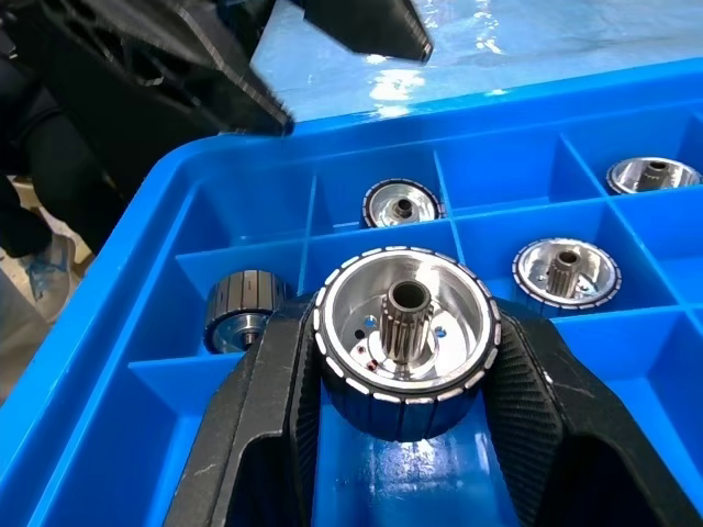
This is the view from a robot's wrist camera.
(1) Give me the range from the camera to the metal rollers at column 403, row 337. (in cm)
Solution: 7.6 cm
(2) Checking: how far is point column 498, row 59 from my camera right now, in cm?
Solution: 34.8 cm
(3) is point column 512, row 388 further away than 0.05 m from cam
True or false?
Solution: true
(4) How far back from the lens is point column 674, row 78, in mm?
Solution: 160 mm
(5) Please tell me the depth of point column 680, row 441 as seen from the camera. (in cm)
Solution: 12.0 cm
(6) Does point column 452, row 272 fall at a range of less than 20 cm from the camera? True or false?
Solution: true
